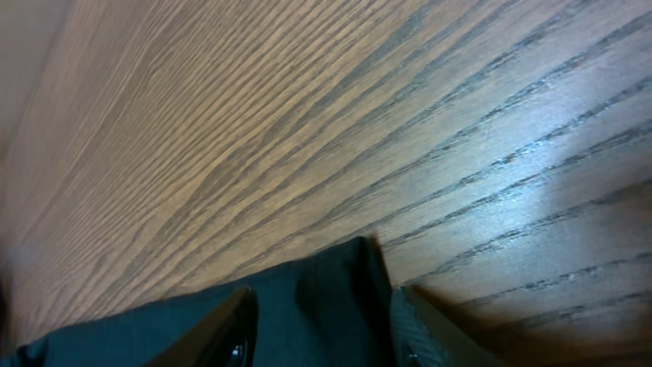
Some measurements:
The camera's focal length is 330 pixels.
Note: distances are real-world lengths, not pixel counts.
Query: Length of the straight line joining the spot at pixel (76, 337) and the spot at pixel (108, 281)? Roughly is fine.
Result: It's about 7 cm.
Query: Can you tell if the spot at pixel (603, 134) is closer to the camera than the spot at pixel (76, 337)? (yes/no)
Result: yes
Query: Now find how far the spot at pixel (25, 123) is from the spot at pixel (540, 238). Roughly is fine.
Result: The distance is about 55 cm.
